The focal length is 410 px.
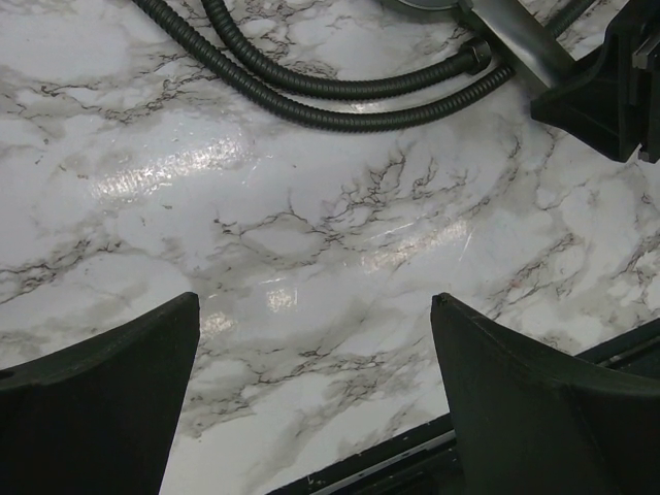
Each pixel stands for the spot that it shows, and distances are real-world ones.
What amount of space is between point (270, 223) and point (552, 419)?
9.55 inches

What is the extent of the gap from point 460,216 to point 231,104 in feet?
0.638

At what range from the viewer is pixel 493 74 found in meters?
0.304

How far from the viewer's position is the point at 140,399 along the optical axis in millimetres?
102

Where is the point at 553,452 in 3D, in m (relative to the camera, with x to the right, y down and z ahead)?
(0.038, 0.034, 0.069)

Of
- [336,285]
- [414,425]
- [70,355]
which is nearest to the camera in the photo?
[70,355]

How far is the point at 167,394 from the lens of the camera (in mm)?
118

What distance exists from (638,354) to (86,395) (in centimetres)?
48.9

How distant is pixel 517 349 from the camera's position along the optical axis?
0.315 feet

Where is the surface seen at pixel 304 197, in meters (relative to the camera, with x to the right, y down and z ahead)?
(-0.020, -0.040, 0.294)

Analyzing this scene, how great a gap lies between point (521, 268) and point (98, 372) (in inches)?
13.49

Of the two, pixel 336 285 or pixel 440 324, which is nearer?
pixel 440 324

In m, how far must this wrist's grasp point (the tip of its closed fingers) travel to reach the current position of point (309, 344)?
0.173

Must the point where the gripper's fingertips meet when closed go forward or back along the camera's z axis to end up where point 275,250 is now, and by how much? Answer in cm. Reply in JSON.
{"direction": "forward", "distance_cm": 14.6}

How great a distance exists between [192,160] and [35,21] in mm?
117

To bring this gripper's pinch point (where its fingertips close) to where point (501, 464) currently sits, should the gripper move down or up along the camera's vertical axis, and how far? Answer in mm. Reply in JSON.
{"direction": "down", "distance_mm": 28}

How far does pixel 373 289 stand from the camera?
0.319m

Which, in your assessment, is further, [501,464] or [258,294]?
[258,294]

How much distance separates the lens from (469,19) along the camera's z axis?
288 millimetres

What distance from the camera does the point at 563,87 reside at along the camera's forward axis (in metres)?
0.270

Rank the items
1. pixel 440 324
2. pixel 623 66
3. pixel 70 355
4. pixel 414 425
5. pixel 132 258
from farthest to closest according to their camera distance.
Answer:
pixel 414 425 → pixel 132 258 → pixel 623 66 → pixel 440 324 → pixel 70 355

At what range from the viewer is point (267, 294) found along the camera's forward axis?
0.979ft

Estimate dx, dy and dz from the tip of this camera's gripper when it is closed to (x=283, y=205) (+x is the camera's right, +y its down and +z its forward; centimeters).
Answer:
(-2.9, -5.2, 14.2)

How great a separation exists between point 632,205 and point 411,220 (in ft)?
0.732

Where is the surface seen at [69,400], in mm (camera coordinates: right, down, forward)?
(-49, 27, 74)

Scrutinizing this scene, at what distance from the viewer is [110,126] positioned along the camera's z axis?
10.10 inches

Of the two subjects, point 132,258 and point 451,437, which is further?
point 451,437
